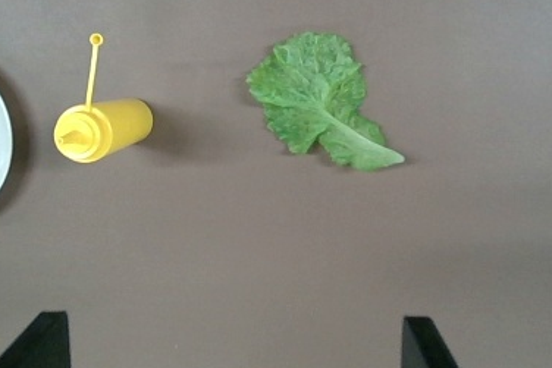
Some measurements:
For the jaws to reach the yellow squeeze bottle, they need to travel one hundred thirty-five millimetres left, nineteen millimetres up and two hundred ninety-one millimetres forward.
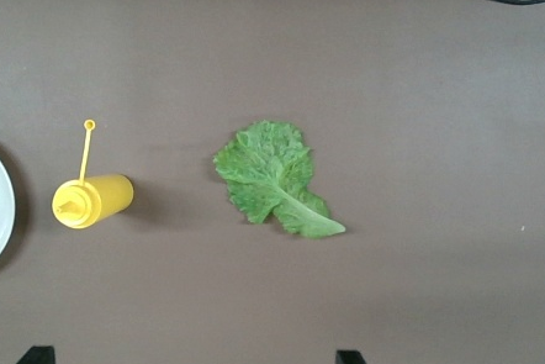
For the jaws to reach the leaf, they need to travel fifty-six millimetres right, thirty-seven millimetres up and four hundred seventeen millimetres forward.
